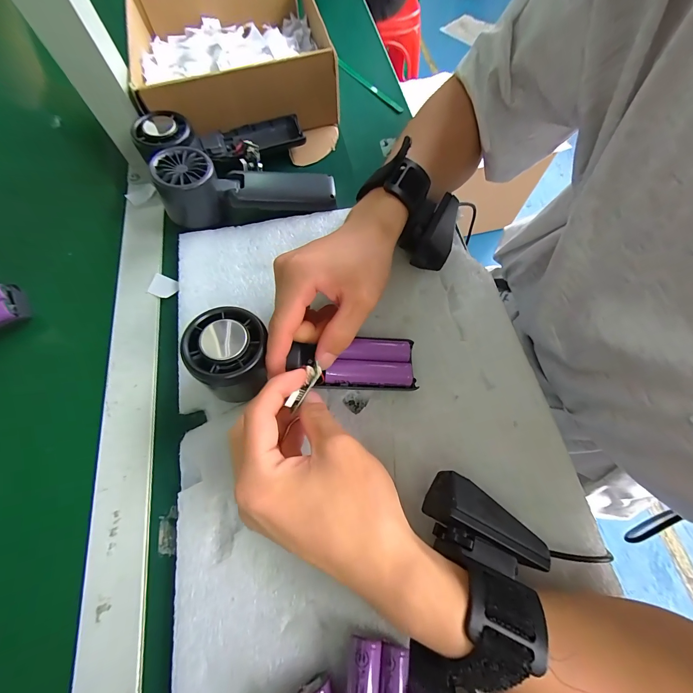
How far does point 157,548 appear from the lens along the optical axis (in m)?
0.214

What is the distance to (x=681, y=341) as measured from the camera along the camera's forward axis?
0.572 feet

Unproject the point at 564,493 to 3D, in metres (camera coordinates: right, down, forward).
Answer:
(0.155, 0.104, 0.219)

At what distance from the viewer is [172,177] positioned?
272mm

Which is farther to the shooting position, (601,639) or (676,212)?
(676,212)

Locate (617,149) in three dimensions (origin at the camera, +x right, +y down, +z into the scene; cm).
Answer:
(17.0, -12.4, 19.4)

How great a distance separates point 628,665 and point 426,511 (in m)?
0.102

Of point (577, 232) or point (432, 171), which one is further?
point (432, 171)

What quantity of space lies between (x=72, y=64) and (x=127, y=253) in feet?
0.523

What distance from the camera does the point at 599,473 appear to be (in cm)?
33.1

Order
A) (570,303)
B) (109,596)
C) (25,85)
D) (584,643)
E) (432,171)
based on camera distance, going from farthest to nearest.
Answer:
1. (25,85)
2. (432,171)
3. (570,303)
4. (109,596)
5. (584,643)

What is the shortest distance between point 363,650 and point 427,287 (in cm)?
25.4

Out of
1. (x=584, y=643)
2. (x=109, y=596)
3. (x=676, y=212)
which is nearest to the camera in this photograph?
(x=584, y=643)

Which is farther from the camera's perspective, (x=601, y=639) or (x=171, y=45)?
(x=171, y=45)

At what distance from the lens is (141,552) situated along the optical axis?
0.706ft

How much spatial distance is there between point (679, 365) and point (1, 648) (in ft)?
2.632

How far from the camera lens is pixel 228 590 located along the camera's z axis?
0.642ft

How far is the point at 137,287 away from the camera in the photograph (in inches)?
11.53

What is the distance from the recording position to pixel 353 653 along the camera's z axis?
172 millimetres

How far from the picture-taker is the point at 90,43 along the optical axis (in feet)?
0.858

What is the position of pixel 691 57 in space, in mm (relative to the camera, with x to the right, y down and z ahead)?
(177, -148, 158)

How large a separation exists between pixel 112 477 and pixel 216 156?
31.0cm

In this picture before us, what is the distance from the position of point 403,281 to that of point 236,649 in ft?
0.932
